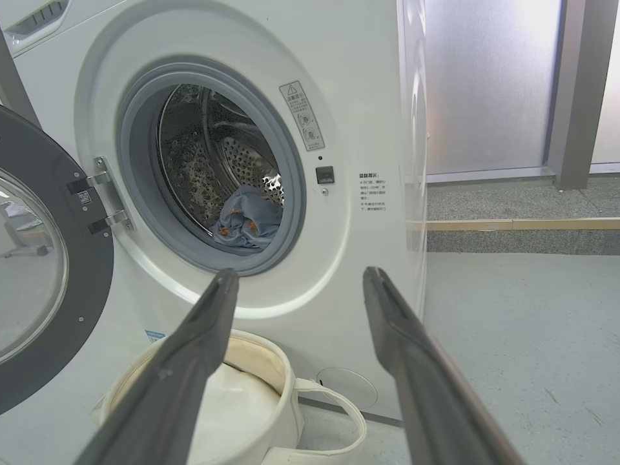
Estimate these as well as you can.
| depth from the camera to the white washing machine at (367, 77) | 34 cm |
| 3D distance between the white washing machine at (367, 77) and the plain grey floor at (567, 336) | 73 cm |
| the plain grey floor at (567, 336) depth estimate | 70 cm |
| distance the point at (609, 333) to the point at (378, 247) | 65 cm |
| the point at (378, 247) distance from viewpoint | 42 cm |
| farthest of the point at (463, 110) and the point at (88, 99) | the point at (463, 110) |
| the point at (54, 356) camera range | 50 cm |
